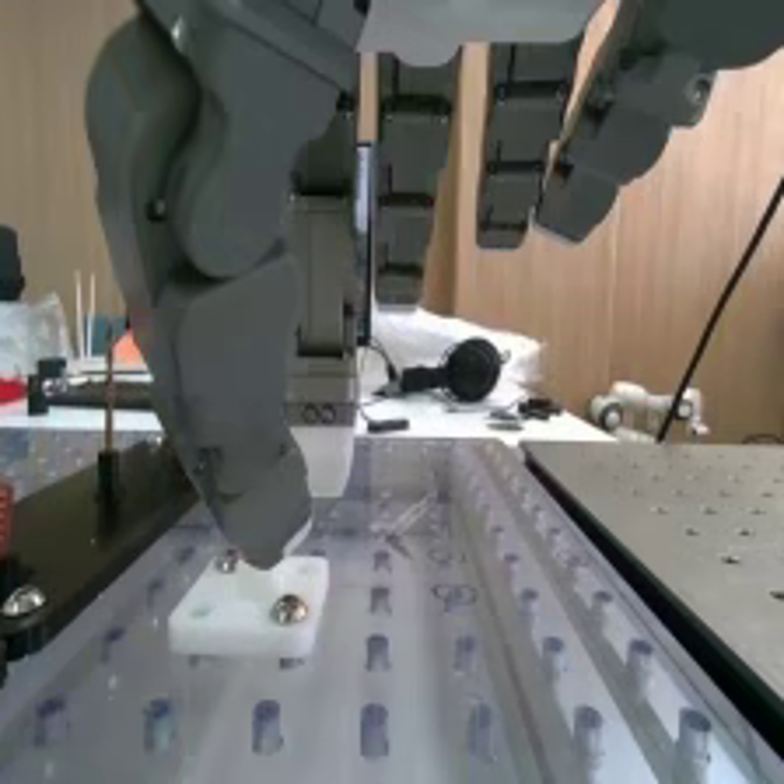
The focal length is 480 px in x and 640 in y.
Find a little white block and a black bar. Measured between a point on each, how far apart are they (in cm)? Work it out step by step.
Little white block: pixel (208, 617), depth ≈ 13.0 cm
Black bar: pixel (131, 544), depth ≈ 17.4 cm
Gap in the image plane ≈ 4.6 cm
Depth gap = 17.4 − 13.0 = 4.4 cm
Total distance = √(gap in the image plane² + depth gap²) = √(4.6² + 4.4²) = 6.4 cm
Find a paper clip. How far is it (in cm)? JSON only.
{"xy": [453, 596], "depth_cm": 16.1}
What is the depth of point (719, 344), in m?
2.73
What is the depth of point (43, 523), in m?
0.18
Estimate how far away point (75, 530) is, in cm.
18.0
